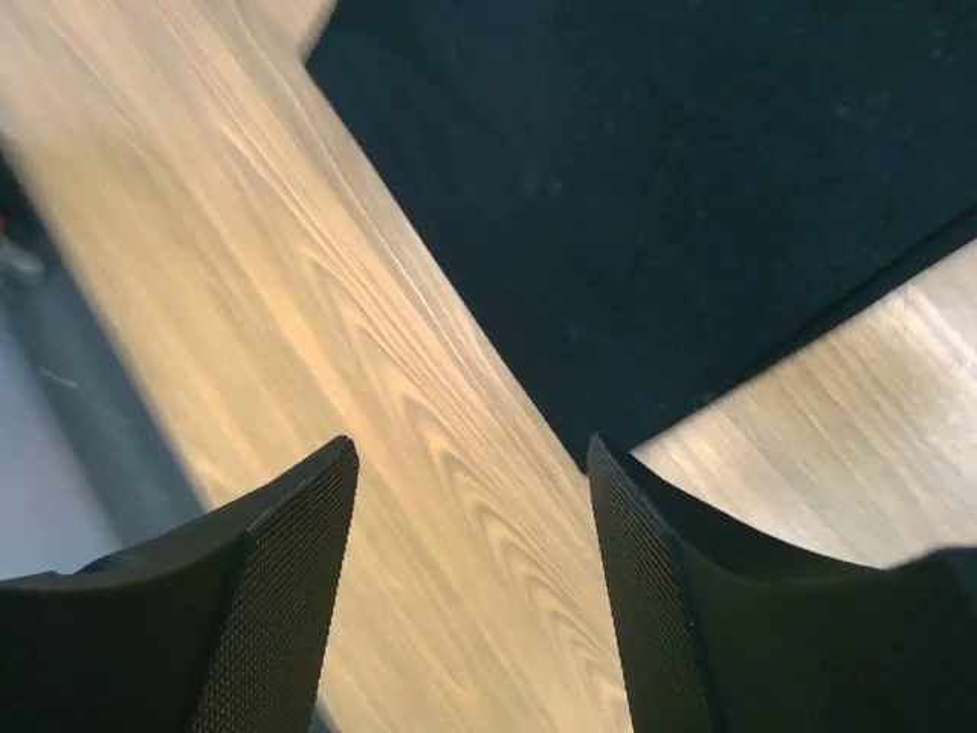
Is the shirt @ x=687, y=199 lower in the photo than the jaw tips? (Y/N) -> N
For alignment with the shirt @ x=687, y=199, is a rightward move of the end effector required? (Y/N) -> Y
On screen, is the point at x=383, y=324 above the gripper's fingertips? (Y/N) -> Y
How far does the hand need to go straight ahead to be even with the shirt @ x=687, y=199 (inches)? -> approx. 4.2 in
